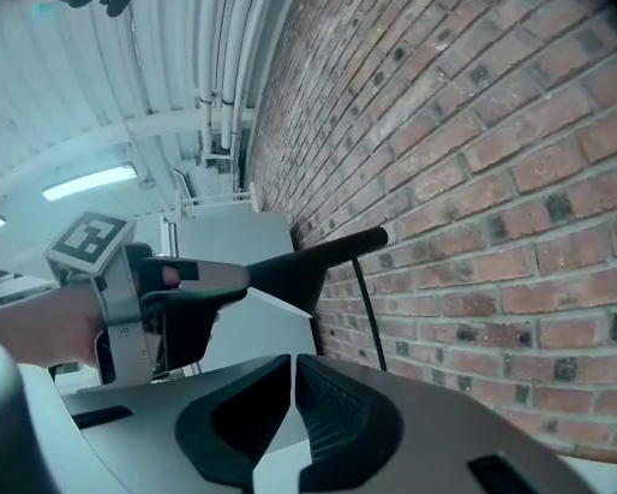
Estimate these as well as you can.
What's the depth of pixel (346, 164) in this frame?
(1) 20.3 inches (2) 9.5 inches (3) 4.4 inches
(1) 20.3 inches
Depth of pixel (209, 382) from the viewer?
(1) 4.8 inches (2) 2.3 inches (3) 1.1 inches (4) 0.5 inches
(2) 2.3 inches
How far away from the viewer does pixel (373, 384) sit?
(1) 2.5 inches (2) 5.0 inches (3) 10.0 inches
(1) 2.5 inches
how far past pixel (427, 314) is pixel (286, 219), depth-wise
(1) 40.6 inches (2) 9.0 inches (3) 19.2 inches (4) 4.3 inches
(3) 19.2 inches
